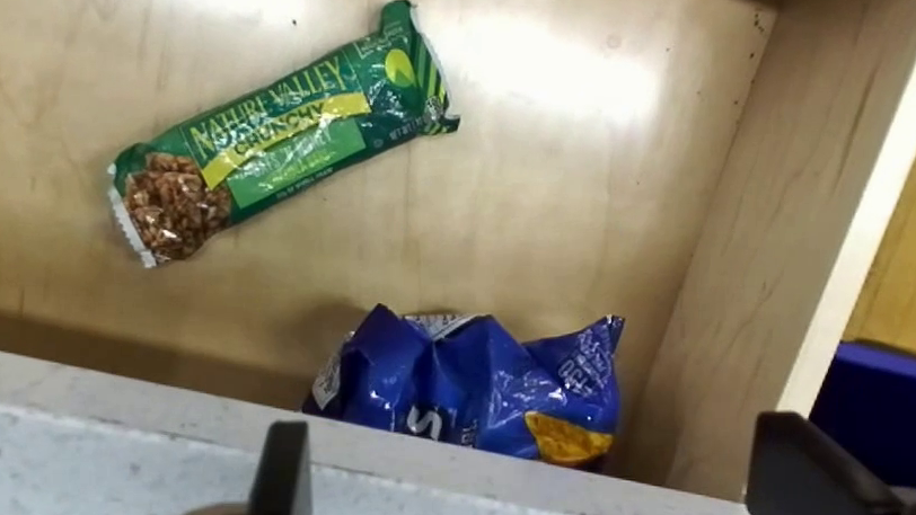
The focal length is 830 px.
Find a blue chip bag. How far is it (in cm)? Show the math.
Location: (482, 389)
Edges: (315, 378), (619, 394)
Size in pixels = sqrt((619 - 315)^2 + (394 - 378)^2) = 304 px
Real size: about 11.9 cm
Depth = focal length * real size / size in pixels = 830 * 11.9 / 304 = 32.5 cm
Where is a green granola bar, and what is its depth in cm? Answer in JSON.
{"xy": [284, 134], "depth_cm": 31.0}
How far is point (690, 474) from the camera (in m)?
0.321
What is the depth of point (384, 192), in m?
0.338
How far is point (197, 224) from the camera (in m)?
0.320
